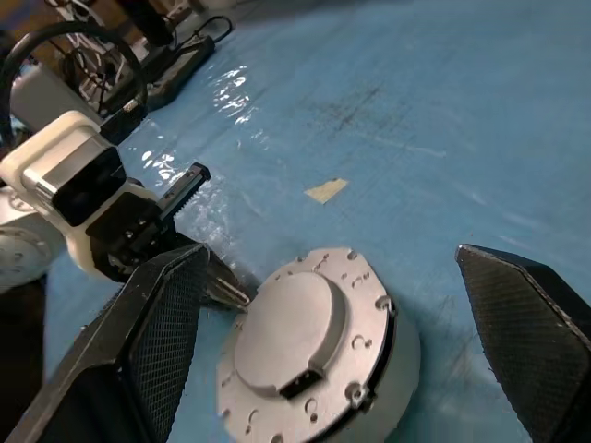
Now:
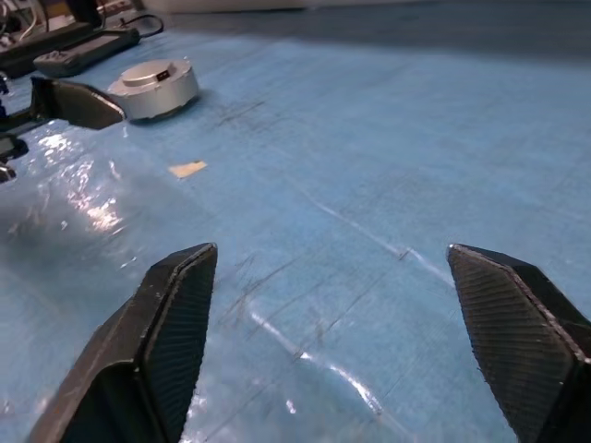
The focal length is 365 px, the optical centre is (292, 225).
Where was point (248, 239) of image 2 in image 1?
[436, 273]
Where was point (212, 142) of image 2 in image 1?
[341, 152]
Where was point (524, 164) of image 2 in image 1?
out of view
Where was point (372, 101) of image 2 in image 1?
[521, 56]
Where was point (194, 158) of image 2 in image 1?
[328, 175]
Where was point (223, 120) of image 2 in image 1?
[342, 122]
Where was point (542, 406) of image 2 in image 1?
on the gripper
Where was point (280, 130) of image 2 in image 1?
[414, 122]
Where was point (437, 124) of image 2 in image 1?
out of view
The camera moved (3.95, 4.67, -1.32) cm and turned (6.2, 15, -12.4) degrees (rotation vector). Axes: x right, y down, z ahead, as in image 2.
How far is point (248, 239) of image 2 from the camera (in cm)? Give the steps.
Same point in image 1: (436, 273)
Lens distortion: small
Without the rotation = (436, 273) rotated by (-6.2, -15, 12.4) degrees = (319, 329)
Disparity in y = 329 - 239 = 90 px
Pixels from centre = 329 - 225 = 104 px
Depth = (focal length × move down - pixels from centre × move ahead) / disparity = (365 × 4.67 - 104 × (-1.32)) / 90 = (1704.55 - (-137.28)) / 90 = 1841.83 / 90 = 20.5 cm
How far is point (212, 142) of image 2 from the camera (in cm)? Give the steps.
Same point in image 1: (341, 152)
Lens distortion: small
Without the rotation = (341, 152) rotated by (-6.2, -15, 12.4) degrees = (256, 194)
Disparity in y = 194 - 142 = 52 px
Pixels from centre = 194 - 225 = -31 px
Depth = (focal length × move down - pixels from centre × move ahead) / disparity = (365 × 4.67 - (-31) × (-1.32)) / 52 = (1704.55 - 40.92) / 52 = 1663.63 / 52 = 32.0 cm
